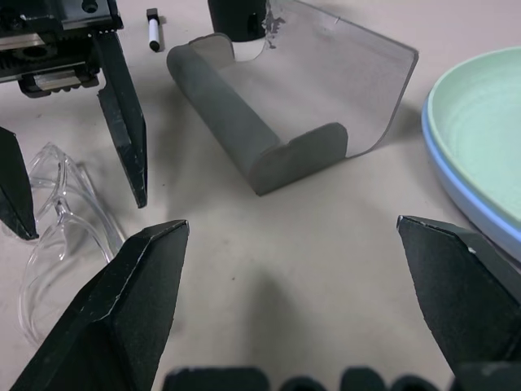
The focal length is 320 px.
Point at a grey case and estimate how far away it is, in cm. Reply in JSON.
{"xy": [285, 90], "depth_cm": 22.8}
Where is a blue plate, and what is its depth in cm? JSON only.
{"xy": [456, 200], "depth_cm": 14.5}
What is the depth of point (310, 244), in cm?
14.3
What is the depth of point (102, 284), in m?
0.07
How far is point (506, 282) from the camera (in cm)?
6.2
